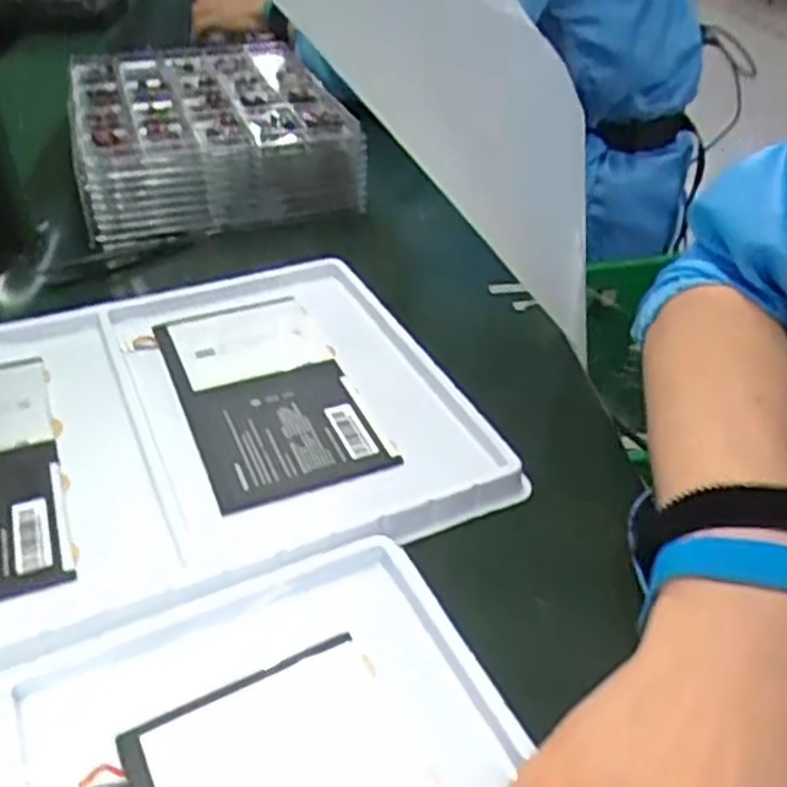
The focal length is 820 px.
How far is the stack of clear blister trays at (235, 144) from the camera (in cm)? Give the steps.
Edge pixels: (70, 144), (367, 146)
True size: about 24.3 cm
Size in the image = sqrt((367 - 70)^2 + (146 - 144)^2) = 297 px
Distance = focal length * true size / size in the image = 820 * 24.3 / 297 = 67.1 cm
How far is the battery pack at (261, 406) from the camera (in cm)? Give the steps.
Edge pixels: (244, 306), (314, 490)
True size: about 10.8 cm
Size in the image = sqrt((314 - 244)^2 + (490 - 306)^2) = 197 px
Distance = focal length * true size / size in the image = 820 * 10.8 / 197 = 45.0 cm
